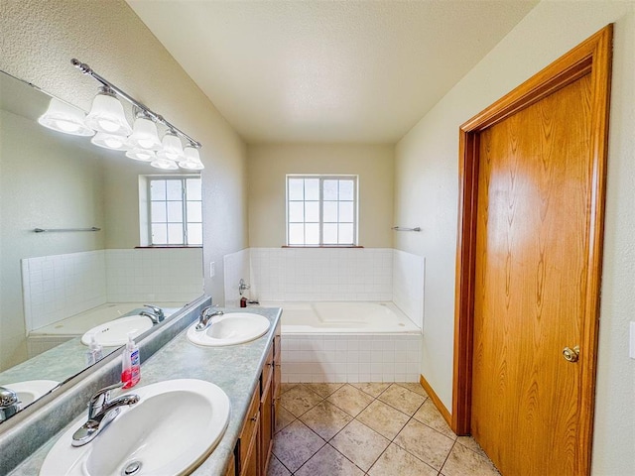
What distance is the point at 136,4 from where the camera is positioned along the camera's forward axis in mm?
1157

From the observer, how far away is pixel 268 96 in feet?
6.52

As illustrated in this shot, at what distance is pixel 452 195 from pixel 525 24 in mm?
967

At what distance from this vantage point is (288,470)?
152 cm

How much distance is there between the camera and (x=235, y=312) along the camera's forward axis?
181 cm

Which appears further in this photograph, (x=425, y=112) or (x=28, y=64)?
(x=425, y=112)

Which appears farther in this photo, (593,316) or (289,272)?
(289,272)

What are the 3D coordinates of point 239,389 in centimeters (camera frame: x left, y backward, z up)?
(30, -98, -59)

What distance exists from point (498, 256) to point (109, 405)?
1933mm

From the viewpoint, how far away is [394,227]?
125 inches

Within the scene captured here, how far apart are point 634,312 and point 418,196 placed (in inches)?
71.9

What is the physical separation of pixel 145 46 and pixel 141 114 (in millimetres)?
388

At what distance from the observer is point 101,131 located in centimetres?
101

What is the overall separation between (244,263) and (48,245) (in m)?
2.17

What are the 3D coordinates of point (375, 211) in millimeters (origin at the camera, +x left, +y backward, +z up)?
(-762, -3305, 345)

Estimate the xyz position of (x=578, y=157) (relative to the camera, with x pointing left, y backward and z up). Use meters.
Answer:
(-1.10, -1.06, 0.34)

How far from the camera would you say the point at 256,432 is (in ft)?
3.71

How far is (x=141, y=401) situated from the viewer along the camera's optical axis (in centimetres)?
88

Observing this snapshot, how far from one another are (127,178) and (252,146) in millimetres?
2180

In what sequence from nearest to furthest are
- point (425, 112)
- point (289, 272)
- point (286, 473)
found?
point (286, 473), point (425, 112), point (289, 272)

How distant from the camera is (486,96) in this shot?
4.97ft

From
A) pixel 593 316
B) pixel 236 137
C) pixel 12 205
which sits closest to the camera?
pixel 12 205

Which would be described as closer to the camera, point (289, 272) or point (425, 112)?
point (425, 112)
